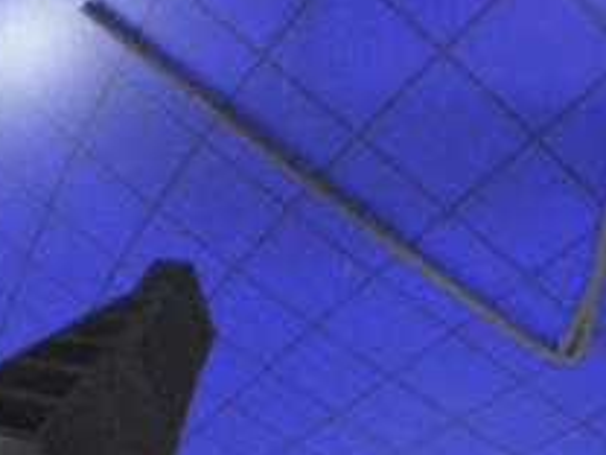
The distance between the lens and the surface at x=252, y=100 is 231 mm.
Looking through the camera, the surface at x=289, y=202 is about 253 mm away.
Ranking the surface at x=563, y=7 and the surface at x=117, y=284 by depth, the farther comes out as the surface at x=117, y=284.
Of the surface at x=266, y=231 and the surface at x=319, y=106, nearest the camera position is the surface at x=319, y=106.
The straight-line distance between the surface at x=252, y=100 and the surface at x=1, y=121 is 133 mm.
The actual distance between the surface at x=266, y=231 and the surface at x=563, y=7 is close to 149 mm.
